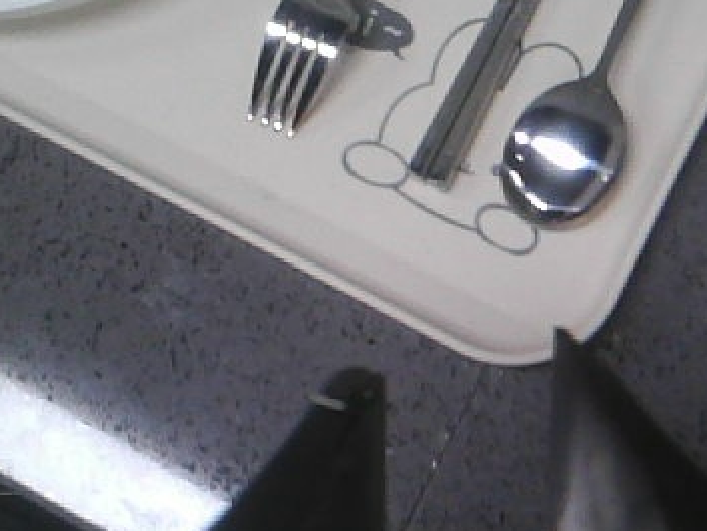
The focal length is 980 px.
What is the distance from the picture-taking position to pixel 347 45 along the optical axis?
1.062ft

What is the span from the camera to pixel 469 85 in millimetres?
311

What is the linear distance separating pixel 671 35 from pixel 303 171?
129mm

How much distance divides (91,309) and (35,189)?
44 millimetres

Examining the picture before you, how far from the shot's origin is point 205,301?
31.0 cm

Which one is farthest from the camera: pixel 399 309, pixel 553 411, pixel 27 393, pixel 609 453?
pixel 27 393

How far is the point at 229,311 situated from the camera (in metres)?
0.31

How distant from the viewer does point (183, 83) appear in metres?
0.33

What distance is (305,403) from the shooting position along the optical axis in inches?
11.78

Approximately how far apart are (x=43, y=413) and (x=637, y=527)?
0.838 feet

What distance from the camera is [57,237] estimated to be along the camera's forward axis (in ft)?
1.05

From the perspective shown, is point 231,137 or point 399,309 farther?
point 231,137

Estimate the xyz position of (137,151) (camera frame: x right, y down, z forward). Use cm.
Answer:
(-6.8, -3.7, 32.1)

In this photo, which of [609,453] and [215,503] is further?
[215,503]

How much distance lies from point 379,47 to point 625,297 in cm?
11.4

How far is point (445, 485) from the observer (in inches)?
11.40

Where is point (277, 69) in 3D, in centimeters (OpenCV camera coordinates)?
(-2.5, -6.3, 31.7)

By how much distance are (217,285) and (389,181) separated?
0.06 m

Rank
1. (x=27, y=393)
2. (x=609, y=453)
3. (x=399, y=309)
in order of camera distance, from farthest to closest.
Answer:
(x=27, y=393) > (x=399, y=309) > (x=609, y=453)

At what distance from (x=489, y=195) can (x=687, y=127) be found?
2.55 inches

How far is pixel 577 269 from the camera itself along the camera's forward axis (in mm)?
297

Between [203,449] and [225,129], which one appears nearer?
[203,449]

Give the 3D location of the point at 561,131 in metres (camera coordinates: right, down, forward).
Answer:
(0.064, -0.041, 0.299)
